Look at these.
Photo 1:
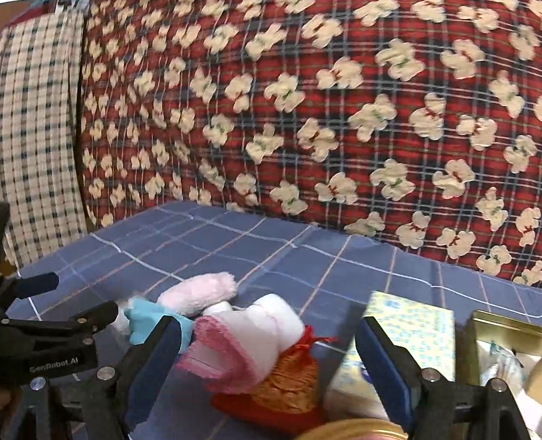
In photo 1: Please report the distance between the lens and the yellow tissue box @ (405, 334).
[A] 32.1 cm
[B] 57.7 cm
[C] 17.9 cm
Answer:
C
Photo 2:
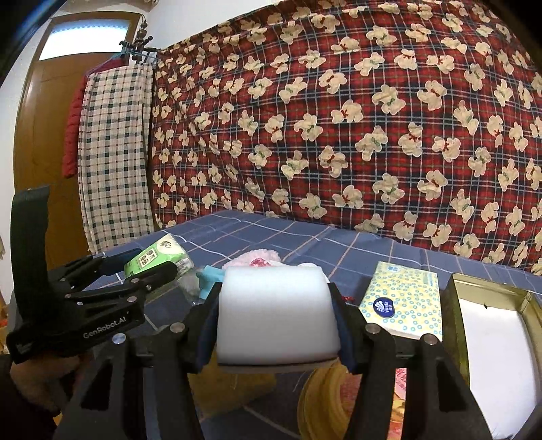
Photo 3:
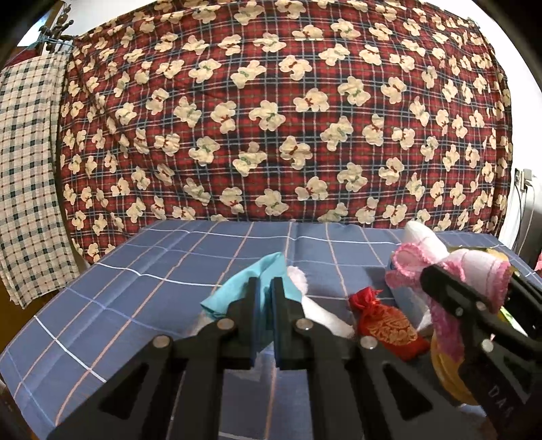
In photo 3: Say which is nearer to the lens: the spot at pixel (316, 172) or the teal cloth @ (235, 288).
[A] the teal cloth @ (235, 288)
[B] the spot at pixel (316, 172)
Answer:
A
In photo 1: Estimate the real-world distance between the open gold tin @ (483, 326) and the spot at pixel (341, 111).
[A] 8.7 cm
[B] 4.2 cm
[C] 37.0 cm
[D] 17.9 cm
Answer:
C
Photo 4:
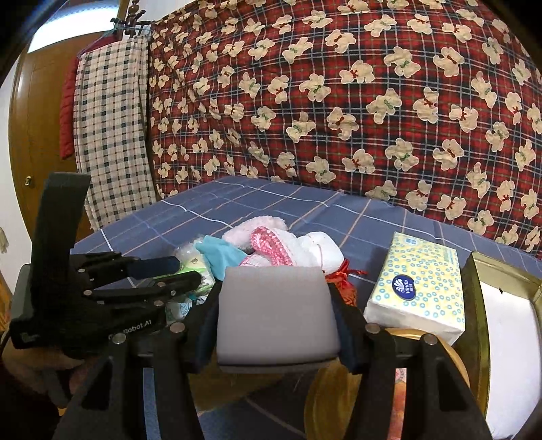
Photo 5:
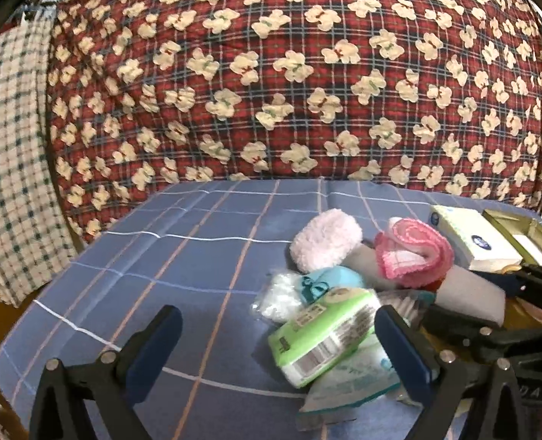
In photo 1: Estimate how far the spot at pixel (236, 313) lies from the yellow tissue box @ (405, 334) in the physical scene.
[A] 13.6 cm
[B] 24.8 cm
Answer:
A
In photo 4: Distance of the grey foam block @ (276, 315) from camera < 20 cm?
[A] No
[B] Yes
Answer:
B
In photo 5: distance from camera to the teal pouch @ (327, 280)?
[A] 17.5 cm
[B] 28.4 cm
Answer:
A
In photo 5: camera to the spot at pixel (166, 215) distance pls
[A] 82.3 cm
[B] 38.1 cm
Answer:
B
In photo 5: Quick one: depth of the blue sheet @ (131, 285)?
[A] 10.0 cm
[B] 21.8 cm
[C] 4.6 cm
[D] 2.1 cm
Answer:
B
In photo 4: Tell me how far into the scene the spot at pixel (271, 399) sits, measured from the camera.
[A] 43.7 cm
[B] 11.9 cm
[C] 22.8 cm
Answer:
B
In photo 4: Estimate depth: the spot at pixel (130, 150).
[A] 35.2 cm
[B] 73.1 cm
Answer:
B
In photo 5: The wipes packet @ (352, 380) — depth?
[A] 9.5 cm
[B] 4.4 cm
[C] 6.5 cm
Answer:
A
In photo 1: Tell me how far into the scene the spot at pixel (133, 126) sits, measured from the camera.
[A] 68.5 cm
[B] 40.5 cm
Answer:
A
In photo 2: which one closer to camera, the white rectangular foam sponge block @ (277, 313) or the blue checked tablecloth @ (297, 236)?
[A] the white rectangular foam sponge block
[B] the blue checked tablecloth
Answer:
A
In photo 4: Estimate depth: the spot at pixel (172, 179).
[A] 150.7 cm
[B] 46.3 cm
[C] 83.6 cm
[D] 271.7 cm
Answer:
C
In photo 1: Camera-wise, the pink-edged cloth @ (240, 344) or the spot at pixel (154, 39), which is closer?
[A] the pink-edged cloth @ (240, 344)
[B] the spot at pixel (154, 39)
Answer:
A
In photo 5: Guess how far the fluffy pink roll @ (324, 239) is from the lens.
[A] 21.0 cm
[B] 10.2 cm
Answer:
A
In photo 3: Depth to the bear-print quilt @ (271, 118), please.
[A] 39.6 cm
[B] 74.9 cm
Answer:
A
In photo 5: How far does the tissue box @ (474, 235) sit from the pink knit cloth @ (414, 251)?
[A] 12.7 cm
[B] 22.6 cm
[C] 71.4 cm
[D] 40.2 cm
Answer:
A
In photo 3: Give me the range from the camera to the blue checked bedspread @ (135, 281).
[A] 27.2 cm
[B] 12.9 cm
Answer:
A
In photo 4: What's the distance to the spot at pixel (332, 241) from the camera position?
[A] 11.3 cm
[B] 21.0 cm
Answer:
B
